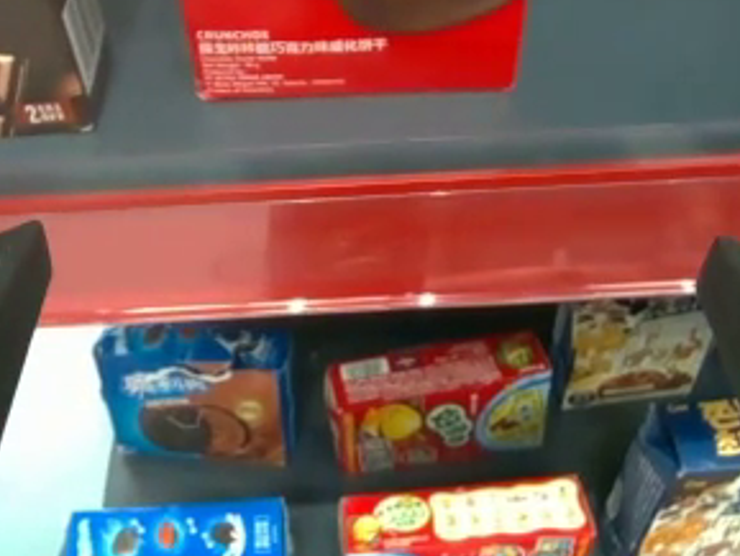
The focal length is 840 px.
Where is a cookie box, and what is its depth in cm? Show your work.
Position in the image: (469, 541)
Opposite edges: (343, 555), (595, 532)
Size in the image = sqrt((595 - 343)^2 + (555 - 532)^2) = 253 px
True size ≈ 13.0 cm
Depth = focal length * true size / size in the image = 840 * 13.0 / 253 = 43.2 cm
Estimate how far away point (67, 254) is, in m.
0.22
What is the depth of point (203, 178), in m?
0.22
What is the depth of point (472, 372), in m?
0.48
